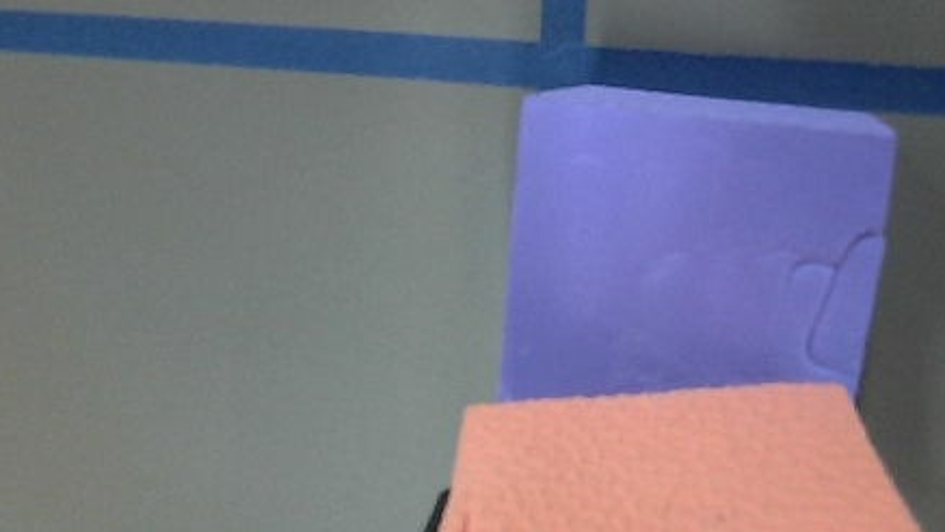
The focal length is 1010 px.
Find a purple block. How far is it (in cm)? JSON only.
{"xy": [697, 249], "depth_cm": 16.1}
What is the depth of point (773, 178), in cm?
15.7
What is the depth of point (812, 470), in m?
0.130
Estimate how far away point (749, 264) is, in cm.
16.0
